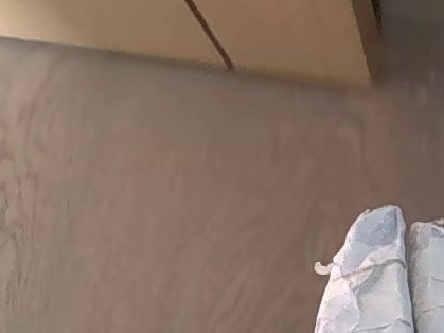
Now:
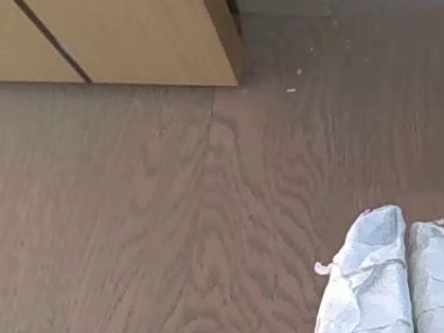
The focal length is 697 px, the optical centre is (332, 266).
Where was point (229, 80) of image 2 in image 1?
[363, 76]
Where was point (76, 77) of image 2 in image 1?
[219, 60]
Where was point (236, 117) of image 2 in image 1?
[365, 115]
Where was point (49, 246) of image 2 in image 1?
[175, 216]
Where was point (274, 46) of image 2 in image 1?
[411, 48]
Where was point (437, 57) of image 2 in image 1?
out of view
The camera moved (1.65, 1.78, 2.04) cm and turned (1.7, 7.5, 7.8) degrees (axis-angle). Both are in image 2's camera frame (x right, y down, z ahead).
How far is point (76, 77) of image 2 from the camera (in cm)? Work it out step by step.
Same point in image 1: (219, 60)
Lens distortion: small
Without the rotation = (219, 60) rotated by (-1.7, -7.5, -7.8) degrees = (98, 100)
Shift in y = 100 − 77 = 23 px
Pixels from centre = 100 − 266 = -166 px
Depth = (focal length × move down − pixels from centre × move ahead) ÷ shift = (697 × 1.78 − (-166) × 2.04) ÷ 23 = (1240.66 − (-338.64)) ÷ 23 = 1579.3 ÷ 23 = 68.7 cm
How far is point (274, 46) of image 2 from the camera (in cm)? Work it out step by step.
Same point in image 1: (411, 48)
Lens distortion: small
Without the rotation = (411, 48) rotated by (-1.7, -7.5, -7.8) degrees = (291, 69)
Shift in y = 69 − 46 = 23 px
Pixels from centre = 69 − 266 = -197 px
Depth = (focal length × move down − pixels from centre × move ahead) ÷ shift = (697 × 1.78 − (-197) × 2.04) ÷ 23 = (1240.66 − (-401.88)) ÷ 23 = 1642.54 ÷ 23 = 71.4 cm
